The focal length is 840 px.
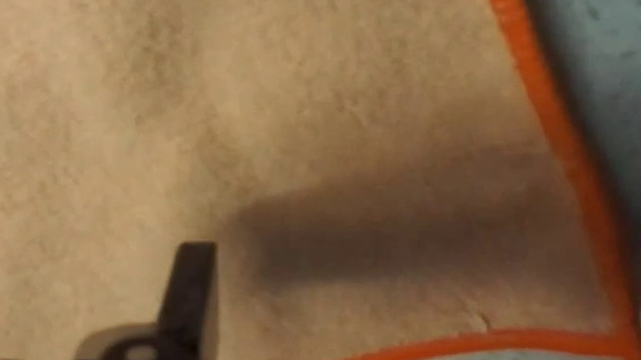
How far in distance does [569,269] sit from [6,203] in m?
0.117

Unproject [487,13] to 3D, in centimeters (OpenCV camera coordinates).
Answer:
(2.7, -2.7, 13.7)

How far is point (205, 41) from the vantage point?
14.8cm

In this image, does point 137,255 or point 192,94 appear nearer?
point 192,94

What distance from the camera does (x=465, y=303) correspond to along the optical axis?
17.8 centimetres

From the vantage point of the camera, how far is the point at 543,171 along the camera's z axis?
15.5cm

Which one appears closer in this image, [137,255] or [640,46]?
[640,46]

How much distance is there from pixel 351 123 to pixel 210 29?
3.1cm

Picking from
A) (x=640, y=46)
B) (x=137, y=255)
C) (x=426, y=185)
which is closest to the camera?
(x=640, y=46)

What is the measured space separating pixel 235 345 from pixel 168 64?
0.246 feet

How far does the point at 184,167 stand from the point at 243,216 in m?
0.016

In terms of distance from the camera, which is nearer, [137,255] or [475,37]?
[475,37]

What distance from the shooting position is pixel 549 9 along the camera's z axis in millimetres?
136

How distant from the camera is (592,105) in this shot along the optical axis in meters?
0.146

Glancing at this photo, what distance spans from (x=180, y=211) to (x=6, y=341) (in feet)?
0.231

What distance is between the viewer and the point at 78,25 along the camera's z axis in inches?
5.85

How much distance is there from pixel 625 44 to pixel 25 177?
11.8 cm

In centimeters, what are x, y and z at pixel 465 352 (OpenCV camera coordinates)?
(3.1, 3.7, 18.3)

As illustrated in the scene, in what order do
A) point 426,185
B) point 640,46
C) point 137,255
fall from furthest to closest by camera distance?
point 137,255, point 426,185, point 640,46

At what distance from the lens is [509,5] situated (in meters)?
0.135

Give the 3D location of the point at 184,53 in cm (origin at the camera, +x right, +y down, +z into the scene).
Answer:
(-2.4, -2.3, 15.0)

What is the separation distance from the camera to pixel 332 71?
0.486 feet

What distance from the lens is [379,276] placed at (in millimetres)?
177
